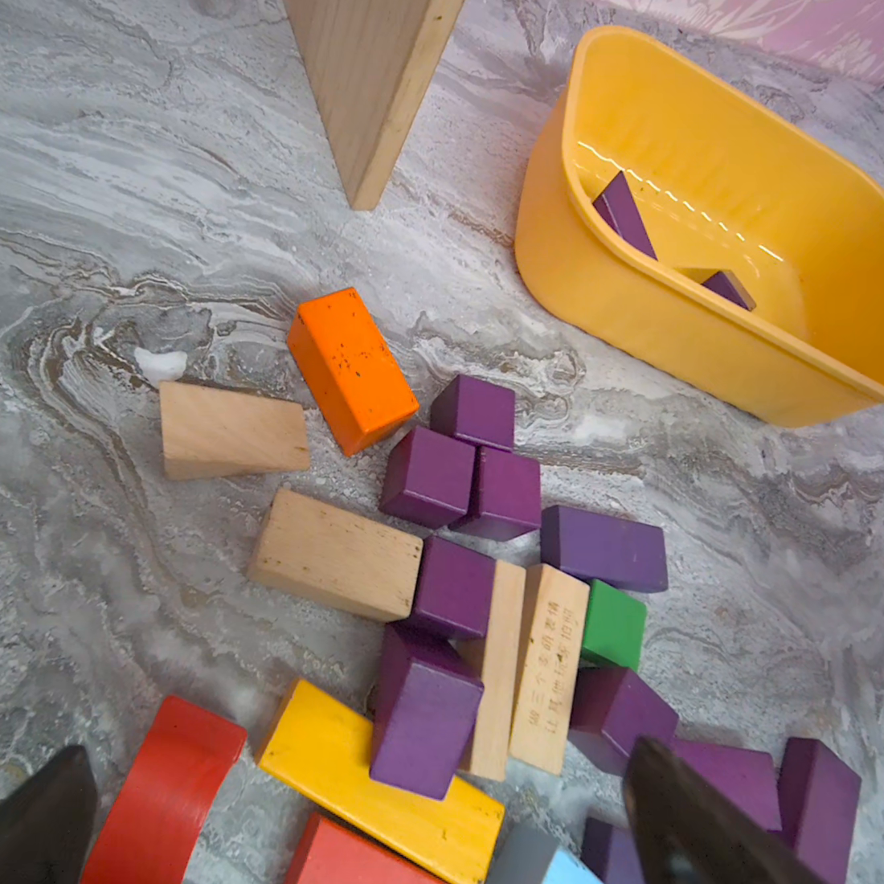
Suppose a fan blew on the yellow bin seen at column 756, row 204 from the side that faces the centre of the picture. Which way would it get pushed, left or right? Right.
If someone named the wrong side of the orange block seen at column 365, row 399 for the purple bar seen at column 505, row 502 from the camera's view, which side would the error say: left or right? Left.
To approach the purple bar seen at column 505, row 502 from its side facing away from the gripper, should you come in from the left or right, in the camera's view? Right.
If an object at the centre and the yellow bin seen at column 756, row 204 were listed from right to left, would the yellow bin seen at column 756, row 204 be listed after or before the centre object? Before.
